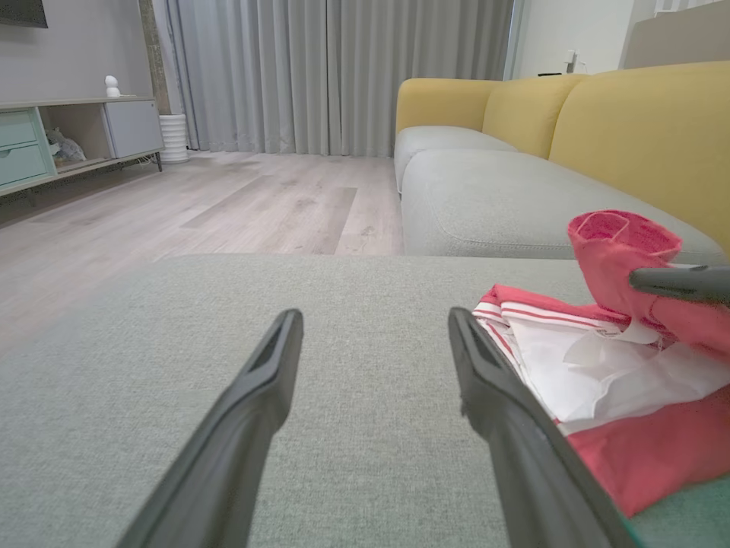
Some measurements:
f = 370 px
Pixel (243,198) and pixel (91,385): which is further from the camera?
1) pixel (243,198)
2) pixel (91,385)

1

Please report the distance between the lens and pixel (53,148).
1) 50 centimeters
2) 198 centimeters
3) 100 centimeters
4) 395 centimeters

2

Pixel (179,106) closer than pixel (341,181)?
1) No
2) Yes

1

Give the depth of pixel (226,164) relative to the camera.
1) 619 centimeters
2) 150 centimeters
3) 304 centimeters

3

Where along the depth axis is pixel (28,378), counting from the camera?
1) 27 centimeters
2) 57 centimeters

1

